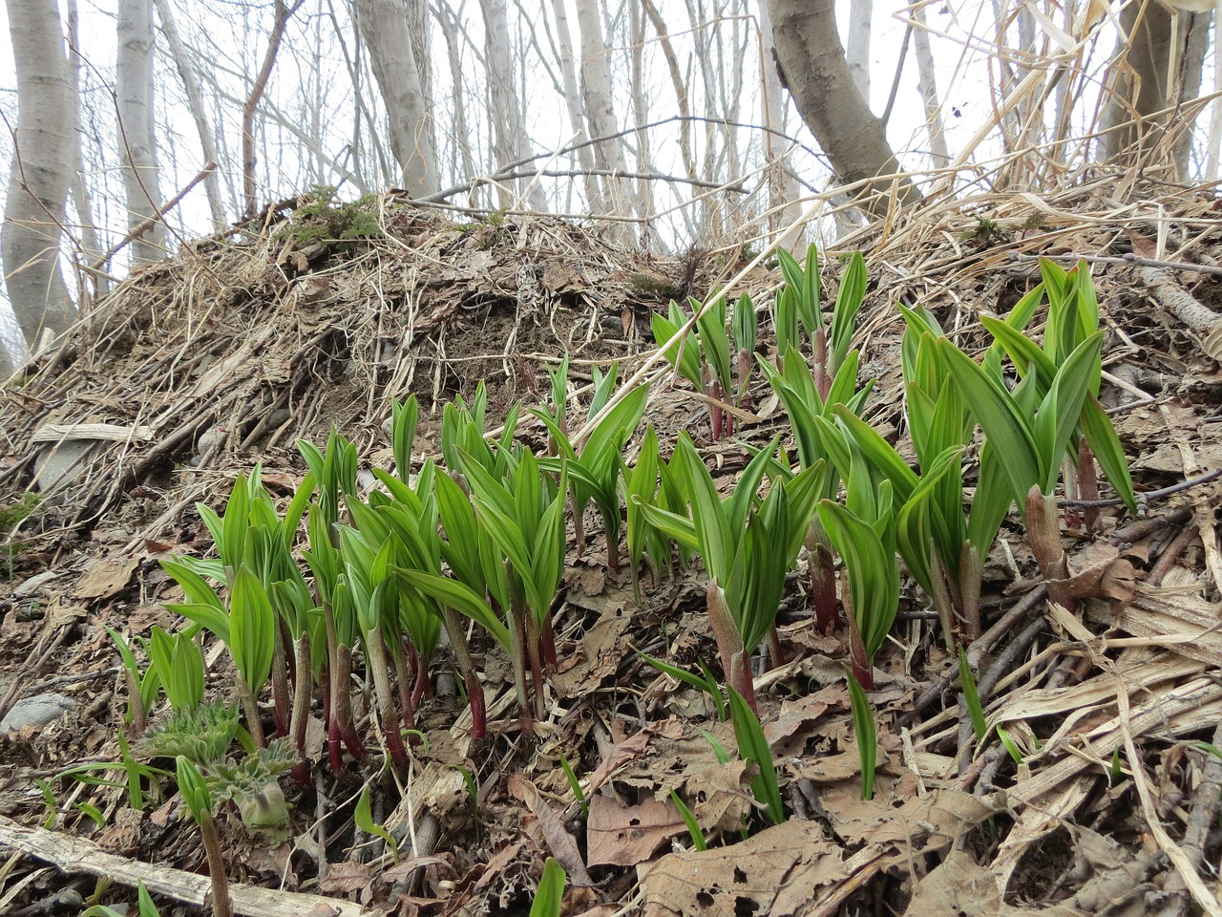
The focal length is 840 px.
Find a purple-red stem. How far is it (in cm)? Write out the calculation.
Pixel: (1087, 483)
Edges: (1085, 437), (1091, 531)
Span in pixels = sqrt((1091 - 1085)^2 + (531 - 437)^2) = 94 px
Physical span ≈ 4.6 cm
Depth = focal length * physical span / span in pixels = 840 * 4.6 / 94 = 41.1 cm
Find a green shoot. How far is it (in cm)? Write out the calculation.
Pixel: (756, 756)
Edges: (732, 689), (779, 823)
Span in pixels = sqrt((779 - 732)^2 + (823 - 689)^2) = 142 px
Physical span ≈ 5.6 cm
Depth = focal length * physical span / span in pixels = 840 * 5.6 / 142 = 33.1 cm
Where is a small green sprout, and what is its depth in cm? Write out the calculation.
Pixel: (864, 734)
Edges: (852, 672), (872, 799)
Span in pixels = sqrt((872 - 852)^2 + (799 - 672)^2) = 129 px
Physical span ≈ 4.9 cm
Depth = focal length * physical span / span in pixels = 840 * 4.9 / 129 = 31.9 cm
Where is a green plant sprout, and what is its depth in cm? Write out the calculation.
Pixel: (331, 587)
Edges: (331, 433), (341, 765)
Span in pixels = sqrt((341 - 331)^2 + (765 - 433)^2) = 332 px
Physical span ≈ 17.3 cm
Depth = focal length * physical span / span in pixels = 840 * 17.3 / 332 = 43.8 cm
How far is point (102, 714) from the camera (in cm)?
54.4
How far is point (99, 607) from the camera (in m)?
0.650
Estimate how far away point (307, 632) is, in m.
0.449
